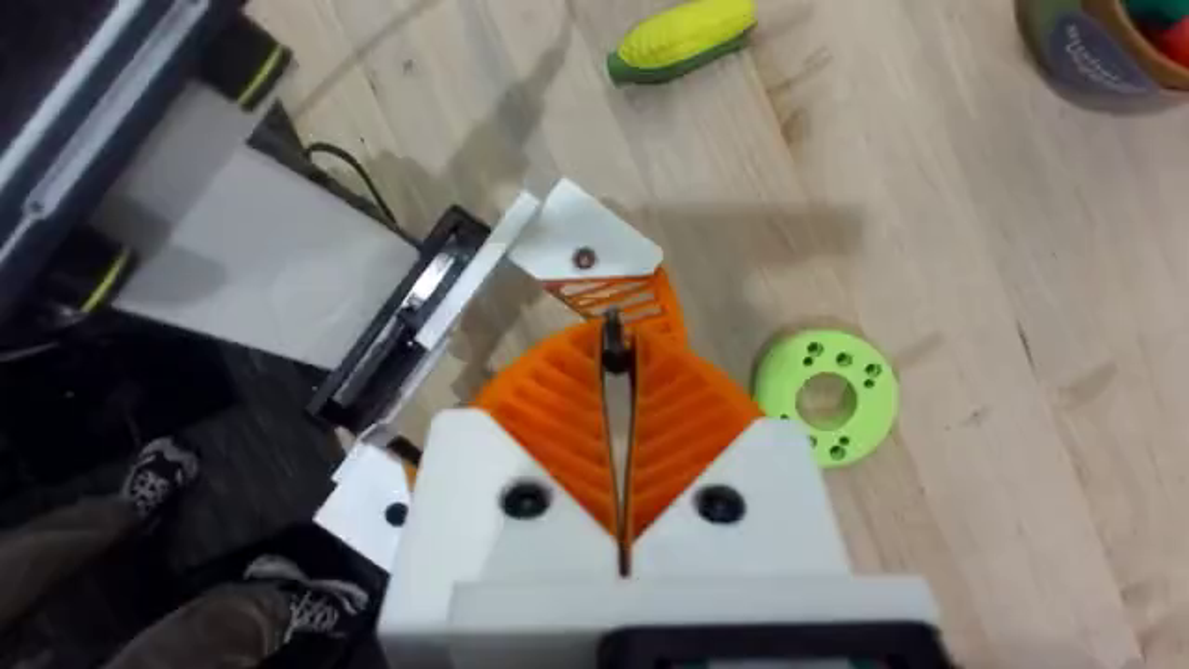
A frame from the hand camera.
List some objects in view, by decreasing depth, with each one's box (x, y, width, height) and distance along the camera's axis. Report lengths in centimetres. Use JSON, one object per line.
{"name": "green plastic ring", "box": [754, 331, 145, 137], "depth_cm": 42.7}
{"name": "yellow toy corn", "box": [608, 0, 148, 85], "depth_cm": 39.6}

